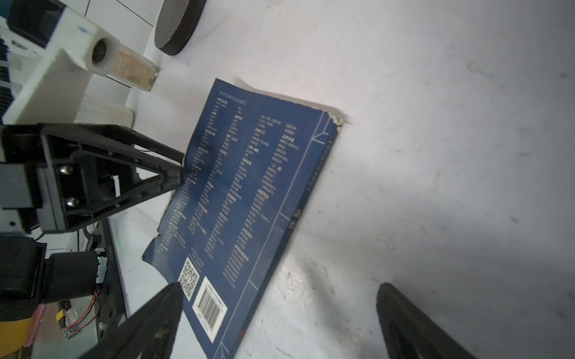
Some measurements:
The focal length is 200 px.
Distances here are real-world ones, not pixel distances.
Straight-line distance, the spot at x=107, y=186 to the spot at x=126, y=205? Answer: In the real scene, the spot at x=107, y=186 and the spot at x=126, y=205 are separated by 0.022 meters, point to point.
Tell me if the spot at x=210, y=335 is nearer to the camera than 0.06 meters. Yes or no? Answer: no
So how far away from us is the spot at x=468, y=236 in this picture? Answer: The z-distance from the camera to the spot at x=468, y=236 is 0.081 meters.
